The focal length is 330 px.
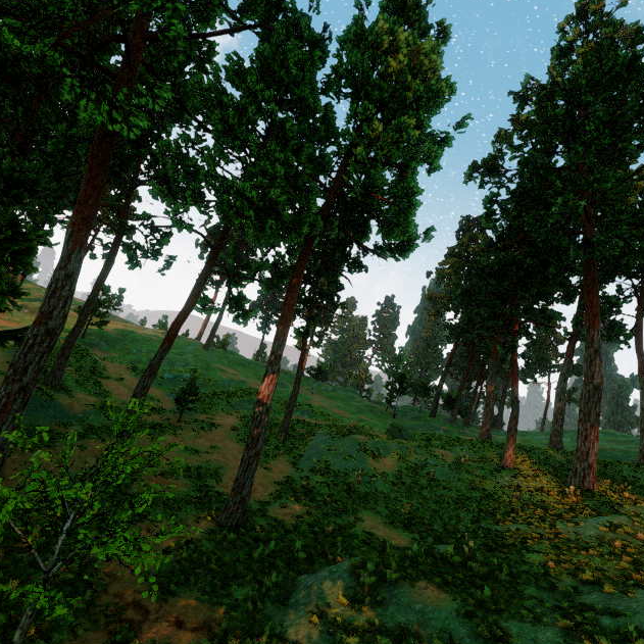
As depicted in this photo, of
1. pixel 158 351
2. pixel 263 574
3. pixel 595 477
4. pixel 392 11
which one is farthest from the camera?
pixel 595 477

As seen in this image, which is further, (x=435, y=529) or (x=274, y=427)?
(x=274, y=427)

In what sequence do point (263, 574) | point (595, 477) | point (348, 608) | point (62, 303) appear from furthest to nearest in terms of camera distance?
point (595, 477)
point (62, 303)
point (263, 574)
point (348, 608)

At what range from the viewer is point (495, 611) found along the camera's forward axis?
8.11 m

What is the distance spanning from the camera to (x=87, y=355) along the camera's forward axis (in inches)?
1151

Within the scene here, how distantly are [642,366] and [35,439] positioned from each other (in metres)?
41.4

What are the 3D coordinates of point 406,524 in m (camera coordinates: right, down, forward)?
(3.89, 9.30, 15.07)

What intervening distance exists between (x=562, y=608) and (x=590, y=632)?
989 mm

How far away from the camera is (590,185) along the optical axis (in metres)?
21.8

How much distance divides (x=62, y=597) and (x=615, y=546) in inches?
700

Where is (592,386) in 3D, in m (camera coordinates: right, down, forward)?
(18.02, 4.29, 21.82)

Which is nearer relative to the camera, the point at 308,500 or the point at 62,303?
the point at 62,303

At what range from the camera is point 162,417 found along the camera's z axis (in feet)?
79.9

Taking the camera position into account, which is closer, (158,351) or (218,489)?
(158,351)

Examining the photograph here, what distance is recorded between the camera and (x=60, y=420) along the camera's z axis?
703 inches

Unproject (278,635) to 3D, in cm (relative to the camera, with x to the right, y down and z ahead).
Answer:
(-107, 762, 798)

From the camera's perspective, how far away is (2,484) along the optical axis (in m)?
11.6

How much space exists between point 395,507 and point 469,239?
48.9m

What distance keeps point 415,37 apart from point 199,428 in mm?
28712

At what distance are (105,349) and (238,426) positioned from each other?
19.2m

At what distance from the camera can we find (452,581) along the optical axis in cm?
970

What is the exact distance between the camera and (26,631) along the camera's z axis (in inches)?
231

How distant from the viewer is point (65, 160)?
1779cm
